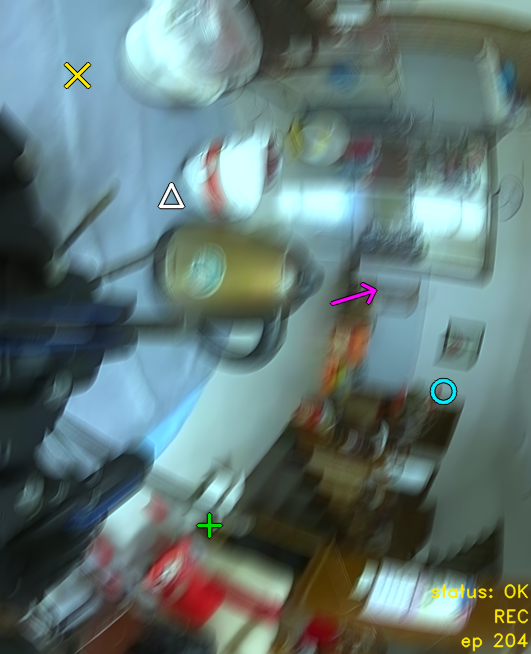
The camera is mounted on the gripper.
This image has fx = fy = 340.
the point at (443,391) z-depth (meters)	4.379
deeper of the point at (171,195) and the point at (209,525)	point at (209,525)
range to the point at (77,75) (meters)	0.279
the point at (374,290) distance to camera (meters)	4.332
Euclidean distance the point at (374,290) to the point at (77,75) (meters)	4.391
